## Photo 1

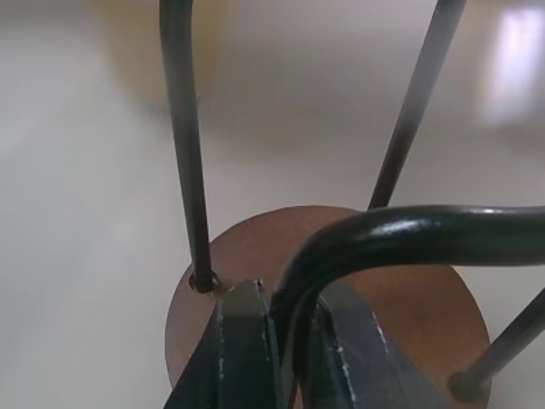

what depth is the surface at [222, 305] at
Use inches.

3.1

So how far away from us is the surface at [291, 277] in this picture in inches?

2.8

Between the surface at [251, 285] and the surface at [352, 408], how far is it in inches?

1.1

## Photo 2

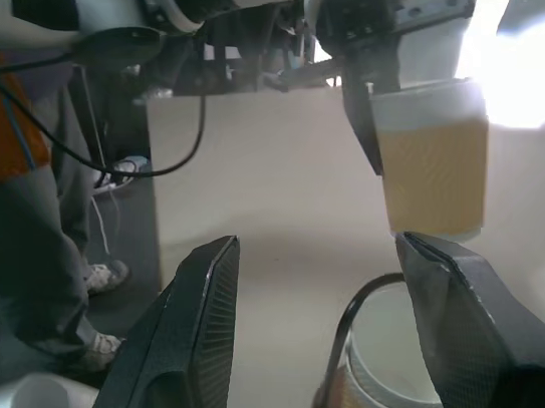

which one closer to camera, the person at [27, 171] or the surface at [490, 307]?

surface at [490, 307]

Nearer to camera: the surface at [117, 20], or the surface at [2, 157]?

surface at [117, 20]

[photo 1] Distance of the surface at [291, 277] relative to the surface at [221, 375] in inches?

0.6

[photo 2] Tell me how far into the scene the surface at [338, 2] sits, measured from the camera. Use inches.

8.7

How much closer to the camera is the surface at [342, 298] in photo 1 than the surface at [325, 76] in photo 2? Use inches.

7.0

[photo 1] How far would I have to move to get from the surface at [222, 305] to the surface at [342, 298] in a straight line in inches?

0.7

